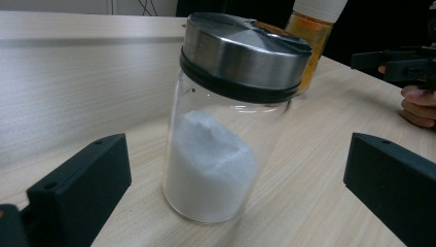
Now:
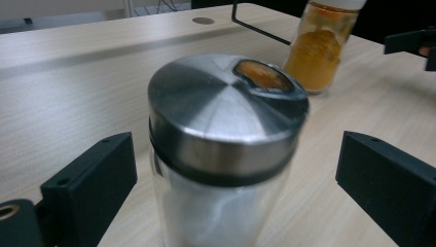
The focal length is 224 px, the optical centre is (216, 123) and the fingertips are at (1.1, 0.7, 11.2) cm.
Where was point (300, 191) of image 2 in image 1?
[285, 167]
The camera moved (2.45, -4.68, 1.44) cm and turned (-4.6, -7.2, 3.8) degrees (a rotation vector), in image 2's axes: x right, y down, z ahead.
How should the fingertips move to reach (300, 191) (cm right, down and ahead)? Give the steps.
Match in image 1: (285, 167)
Lens distortion: small
With the camera's turn undone = (285, 167) rotated by (4.6, 7.2, -3.8) degrees = (319, 144)
Parallax in y = 144 - 191 = -47 px
Pixels from centre = 144 - 123 = 21 px
Depth = (focal length × move down - pixels from centre × move ahead) / parallax = (224 × (-4.68) - 21 × 1.44) / (-47) = (-1048.32 - 30.24) / (-47) = -1078.56 / (-47) = 22.9 cm
Right of the camera = (x - centre x) × depth / focal length = (300 - 216) × 22.9 / 224 = 8.6 cm
Down from the camera = (y - centre y) × depth / focal length = (191 - 123) × 22.9 / 224 = 7.0 cm
Offset = (right, down, depth) - fingertips = (8.6, 7.0, 22.9) - (1.1, 0.7, 11.2) = (7.5, 6.3, 11.7) cm
Would closing now pinch that exact spot? no
